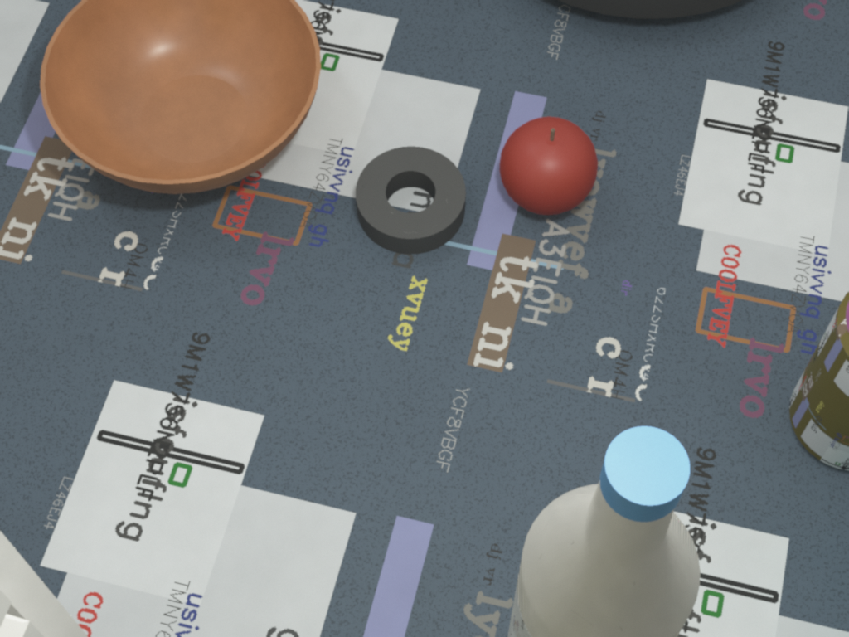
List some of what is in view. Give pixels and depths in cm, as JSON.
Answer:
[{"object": "bottle", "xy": [613, 550], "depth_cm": 52.6}]

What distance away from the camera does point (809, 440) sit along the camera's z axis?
79.7 cm

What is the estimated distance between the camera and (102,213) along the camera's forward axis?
0.894m

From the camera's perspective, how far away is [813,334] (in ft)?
2.785

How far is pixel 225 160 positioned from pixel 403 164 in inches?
4.67

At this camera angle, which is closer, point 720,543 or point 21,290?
point 720,543

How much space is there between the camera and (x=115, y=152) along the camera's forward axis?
35.48 inches

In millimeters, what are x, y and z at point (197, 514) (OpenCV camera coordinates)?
(-131, 113, 797)

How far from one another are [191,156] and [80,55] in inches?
3.91

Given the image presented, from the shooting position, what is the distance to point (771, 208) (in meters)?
0.892

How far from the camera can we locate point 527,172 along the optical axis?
33.42 inches

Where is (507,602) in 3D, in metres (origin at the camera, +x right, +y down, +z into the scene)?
(0.047, 0.159, 0.771)

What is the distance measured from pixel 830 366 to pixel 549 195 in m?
0.207

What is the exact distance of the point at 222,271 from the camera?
873 millimetres

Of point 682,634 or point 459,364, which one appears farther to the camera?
point 459,364

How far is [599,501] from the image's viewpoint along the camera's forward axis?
20.04 inches

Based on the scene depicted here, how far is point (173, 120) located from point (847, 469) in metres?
0.485

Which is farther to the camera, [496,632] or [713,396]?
[713,396]
